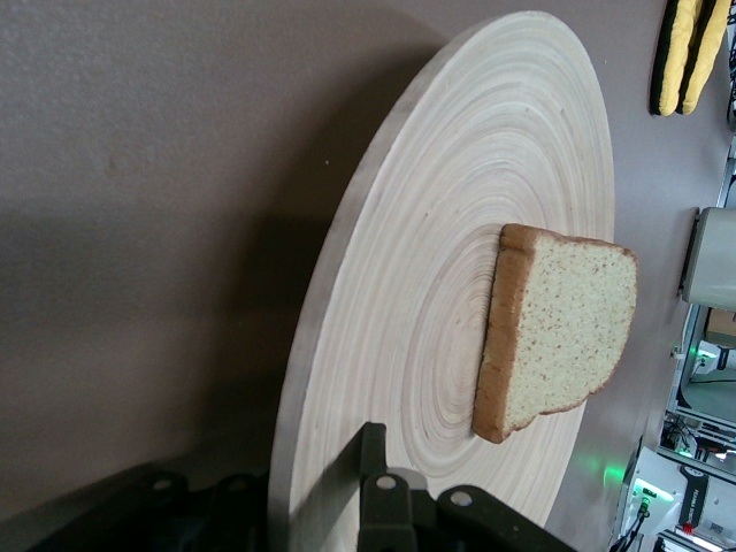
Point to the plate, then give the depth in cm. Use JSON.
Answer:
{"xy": [483, 173], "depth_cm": 18.4}

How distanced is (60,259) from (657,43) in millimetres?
579

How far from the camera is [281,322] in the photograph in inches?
5.76

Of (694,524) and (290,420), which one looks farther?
(694,524)

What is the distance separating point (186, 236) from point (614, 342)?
27.2 centimetres

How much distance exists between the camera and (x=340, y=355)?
118mm

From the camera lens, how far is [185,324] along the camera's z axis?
0.121m

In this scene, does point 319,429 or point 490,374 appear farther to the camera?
point 490,374

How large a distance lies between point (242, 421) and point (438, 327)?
0.293 feet

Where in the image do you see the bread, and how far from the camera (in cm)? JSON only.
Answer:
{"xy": [564, 334], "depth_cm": 24.7}

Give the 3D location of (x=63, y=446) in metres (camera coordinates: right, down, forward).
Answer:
(-0.072, 0.039, 0.103)

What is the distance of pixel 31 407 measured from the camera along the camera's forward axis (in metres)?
0.096

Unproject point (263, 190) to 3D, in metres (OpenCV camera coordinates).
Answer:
(-0.032, -0.027, 0.131)

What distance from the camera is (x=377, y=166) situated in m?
0.104

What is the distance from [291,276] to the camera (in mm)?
146

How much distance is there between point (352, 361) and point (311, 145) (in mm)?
69

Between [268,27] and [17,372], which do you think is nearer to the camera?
[17,372]

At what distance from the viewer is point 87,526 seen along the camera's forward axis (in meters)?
0.098

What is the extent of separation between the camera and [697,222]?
3.753 feet
